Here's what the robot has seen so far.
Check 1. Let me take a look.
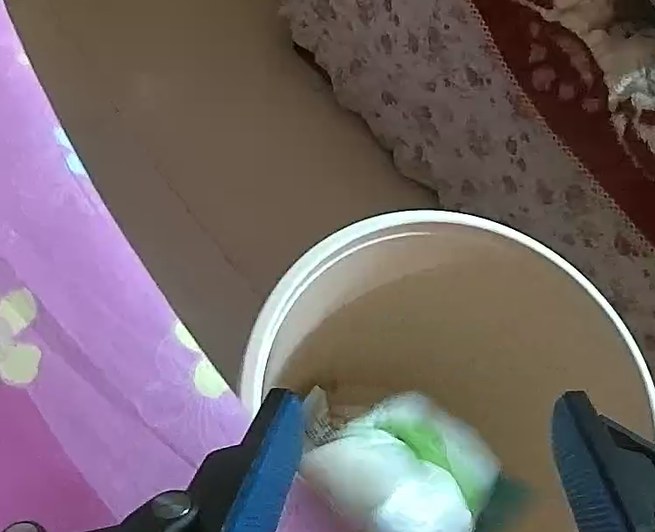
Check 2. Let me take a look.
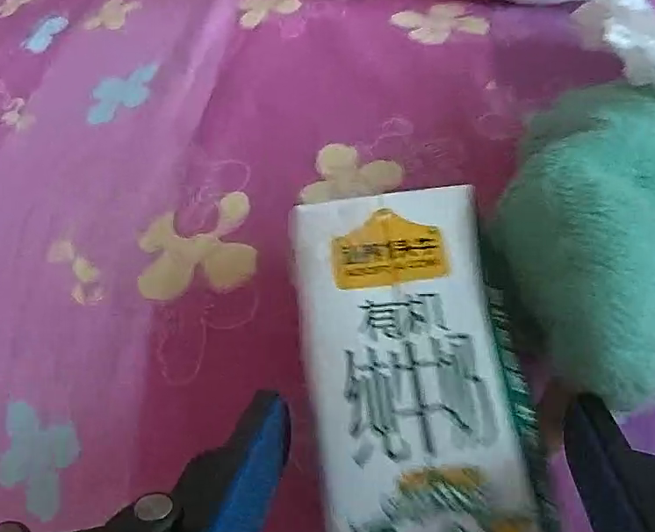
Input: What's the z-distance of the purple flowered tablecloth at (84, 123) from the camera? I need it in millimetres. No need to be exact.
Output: 230mm
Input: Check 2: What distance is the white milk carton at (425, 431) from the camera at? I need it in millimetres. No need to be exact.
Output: 103mm
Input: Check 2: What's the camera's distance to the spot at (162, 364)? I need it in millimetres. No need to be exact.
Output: 161mm
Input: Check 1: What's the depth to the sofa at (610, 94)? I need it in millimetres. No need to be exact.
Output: 473mm
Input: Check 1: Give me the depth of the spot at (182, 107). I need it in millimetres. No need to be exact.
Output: 837mm
